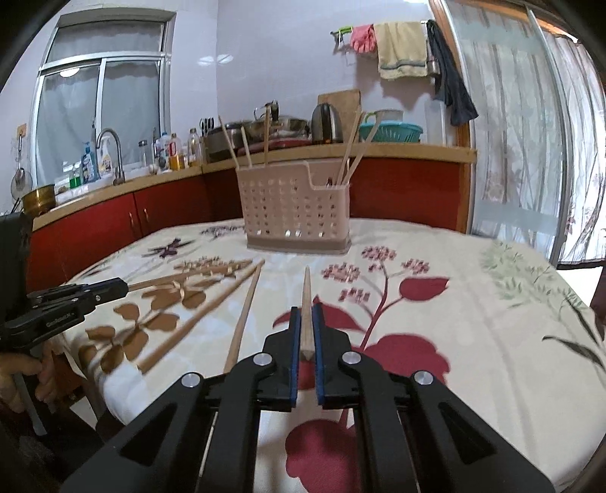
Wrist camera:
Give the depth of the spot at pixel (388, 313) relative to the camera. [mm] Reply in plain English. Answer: The spot at pixel (388, 313) appears at a camera distance of 219 mm.
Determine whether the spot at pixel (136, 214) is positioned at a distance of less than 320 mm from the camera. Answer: no
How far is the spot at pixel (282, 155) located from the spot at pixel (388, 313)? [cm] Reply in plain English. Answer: The direct distance between the spot at pixel (282, 155) and the spot at pixel (388, 313) works out to 68.2 cm.
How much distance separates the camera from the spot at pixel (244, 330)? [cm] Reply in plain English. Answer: The distance from the camera to the spot at pixel (244, 330) is 21.0 cm.
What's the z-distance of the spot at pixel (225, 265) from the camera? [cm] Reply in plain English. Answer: The range from the camera to the spot at pixel (225, 265) is 35.5 cm.
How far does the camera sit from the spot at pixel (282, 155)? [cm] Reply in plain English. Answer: In camera coordinates, the spot at pixel (282, 155) has a depth of 74.4 cm.
